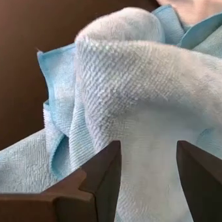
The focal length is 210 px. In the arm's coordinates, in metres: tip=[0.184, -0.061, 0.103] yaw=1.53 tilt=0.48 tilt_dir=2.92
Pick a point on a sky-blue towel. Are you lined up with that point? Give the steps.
Sky-blue towel: pixel (168, 90)
Spot straight below the gripper: (141, 147)
Offset right in the image ≈ 0.014 m
Offset up in the image ≈ 0.035 m
Image right, in the arm's axes = (cos(yaw), sin(yaw)) = (cos(1.53), sin(1.53)) = (0.041, 0.999)
Image up, in the arm's axes = (-sin(yaw), cos(yaw)) = (-0.999, 0.041)
Move = offset right · image right + offset up · image up = 0.014 · (0.041, 0.999) + 0.035 · (-0.999, 0.041) = (-0.034, 0.015) m
Goal = tip + move = (0.184, -0.061) + (-0.034, 0.015) = (0.150, -0.046) m
Distance to move = √((-0.034)² + 0.015²) = 0.037 m
Lined up (within 0.02 m)? 0.037 ≥ 0.02, so no
